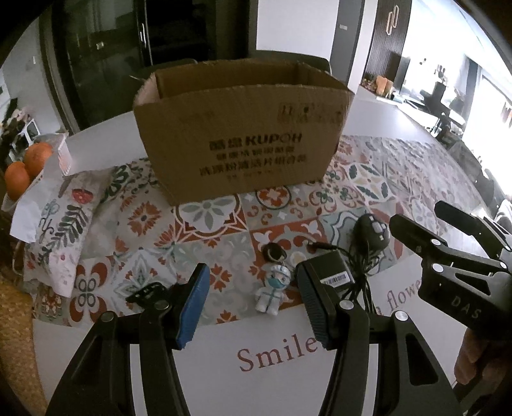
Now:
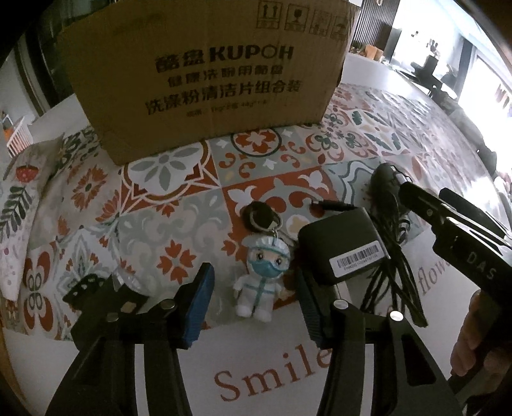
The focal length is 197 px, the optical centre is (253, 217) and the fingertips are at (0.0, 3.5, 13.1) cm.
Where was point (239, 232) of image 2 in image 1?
[260, 261]
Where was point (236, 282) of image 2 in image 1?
[256, 291]
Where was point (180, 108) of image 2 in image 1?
[222, 173]
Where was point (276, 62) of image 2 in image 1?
[289, 144]
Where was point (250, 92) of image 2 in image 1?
[271, 164]
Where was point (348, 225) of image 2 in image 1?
[328, 260]
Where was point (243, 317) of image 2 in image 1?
[261, 312]
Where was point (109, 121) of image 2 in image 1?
[173, 177]
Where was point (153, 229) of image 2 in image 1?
[202, 256]
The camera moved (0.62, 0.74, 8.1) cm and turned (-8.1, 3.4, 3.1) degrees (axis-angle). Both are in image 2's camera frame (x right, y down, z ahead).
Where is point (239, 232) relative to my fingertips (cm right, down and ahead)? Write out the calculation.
Match in image 1: (260, 261)
Lens distortion: small
Without the rotation = (260, 261) rotated by (8.1, -3.4, -3.1) degrees = (250, 232)
Disparity in x = 250 - 239 = 11 px
Pixels from centre = 250 - 253 = -3 px
Depth = (focal length * move right - pixels from centre * move ahead) / disparity = (197 * 0.62 - (-3) * 8.1) / 11 = (122.14 - (-24.3)) / 11 = 146.44 / 11 = 13.3 cm
Right of the camera = (x - centre x) * depth / focal length = (239 - 253) * 13.3 / 197 = -0.9 cm
Down from the camera = (y - centre y) * depth / focal length = (232 - 217) * 13.3 / 197 = 1.0 cm
From the fingertips = (right, down, depth) - fingertips = (-0.9, 1.0, 13.3) - (0.0, 3.5, 13.1) = (-0.9, -2.5, 0.2) cm
Between the fingers? no
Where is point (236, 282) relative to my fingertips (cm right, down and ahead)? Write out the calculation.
Match in image 1: (256, 291)
Lens distortion: too large to triangulate
Estimated depth ≈ 11.3 cm
Right of the camera ≈ -1.1 cm
Down from the camera ≈ 3.9 cm
From the fingertips = (right, down, depth) - fingertips = (-1.1, 3.9, 11.3) - (0.0, 3.5, 13.1) = (-1.1, 0.4, -1.8) cm
Between the fingers? yes
